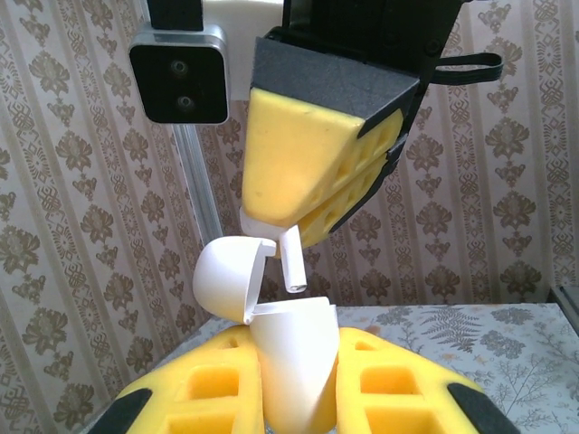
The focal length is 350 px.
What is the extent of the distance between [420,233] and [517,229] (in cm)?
17.3

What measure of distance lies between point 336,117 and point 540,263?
724 millimetres

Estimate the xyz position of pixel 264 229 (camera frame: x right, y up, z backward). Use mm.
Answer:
(-8, -3, -101)

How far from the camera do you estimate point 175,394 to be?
64 mm

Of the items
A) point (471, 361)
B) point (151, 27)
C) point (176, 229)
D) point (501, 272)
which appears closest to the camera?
point (151, 27)

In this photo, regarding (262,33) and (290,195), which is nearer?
(290,195)

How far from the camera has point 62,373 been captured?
563 mm

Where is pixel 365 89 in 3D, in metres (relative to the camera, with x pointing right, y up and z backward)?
(0.022, 0.040, -0.109)

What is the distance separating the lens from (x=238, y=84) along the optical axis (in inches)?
6.97

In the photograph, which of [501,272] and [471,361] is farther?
[501,272]

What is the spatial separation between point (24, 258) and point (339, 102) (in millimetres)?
613

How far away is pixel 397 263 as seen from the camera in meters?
0.76

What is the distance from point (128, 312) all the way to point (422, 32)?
719 mm

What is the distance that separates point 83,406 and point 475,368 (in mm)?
625

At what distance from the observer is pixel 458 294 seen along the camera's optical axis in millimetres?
726

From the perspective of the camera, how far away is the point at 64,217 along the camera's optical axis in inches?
23.48

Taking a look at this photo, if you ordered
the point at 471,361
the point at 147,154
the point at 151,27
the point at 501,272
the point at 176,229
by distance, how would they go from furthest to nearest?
the point at 176,229 → the point at 147,154 → the point at 501,272 → the point at 471,361 → the point at 151,27

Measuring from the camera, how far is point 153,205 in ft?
2.55

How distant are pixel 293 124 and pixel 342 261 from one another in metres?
0.73

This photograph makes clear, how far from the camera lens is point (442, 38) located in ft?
0.40

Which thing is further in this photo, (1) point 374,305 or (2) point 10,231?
(1) point 374,305

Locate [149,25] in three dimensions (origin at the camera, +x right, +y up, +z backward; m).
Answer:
(-0.064, 0.085, -0.155)

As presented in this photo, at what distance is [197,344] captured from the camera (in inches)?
28.98
